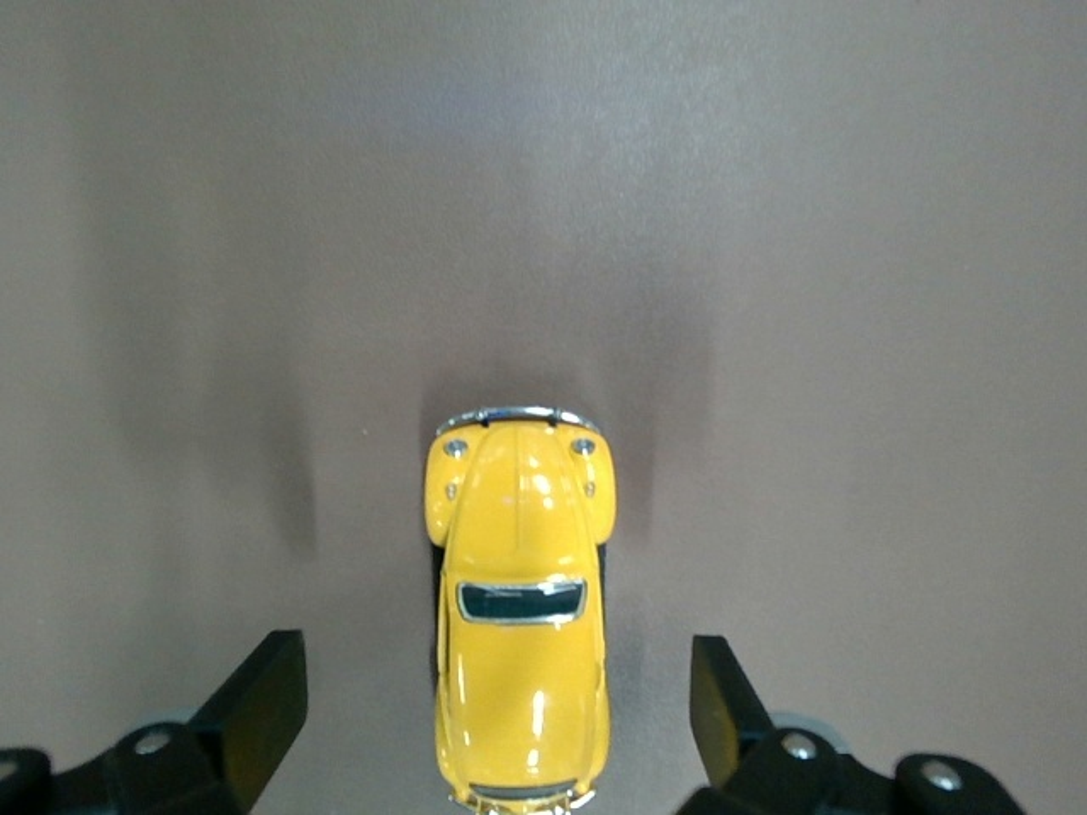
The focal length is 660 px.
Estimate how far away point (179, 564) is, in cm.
17.4
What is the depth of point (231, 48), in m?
0.156
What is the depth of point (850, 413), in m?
0.183
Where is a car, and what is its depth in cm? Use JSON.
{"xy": [518, 491], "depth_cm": 14.7}
